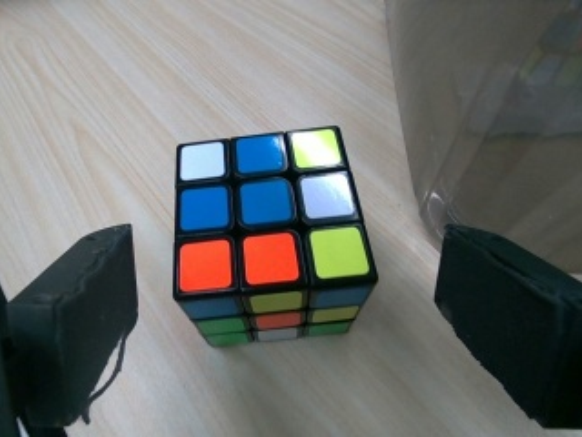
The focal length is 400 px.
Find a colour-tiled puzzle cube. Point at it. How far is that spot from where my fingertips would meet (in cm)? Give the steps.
Where the fingertips would meet: pixel (281, 241), depth ≈ 11.2 cm
Colour-tiled puzzle cube: pixel (275, 272), depth ≈ 10.9 cm
Forward = object depth - fingertip depth = 10.9 - 11.2 = -0.3 cm
Right of the fingertips ≈ -0.2 cm
Down from the fingertips ≈ 0.8 cm
Straight-line distance = √(forward² + right² + down²) = √((-0.3)² + (-0.2)² + 0.8²) = 0.9 cm
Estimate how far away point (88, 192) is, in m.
0.200
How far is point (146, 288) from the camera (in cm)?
17.2
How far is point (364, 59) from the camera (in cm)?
23.2
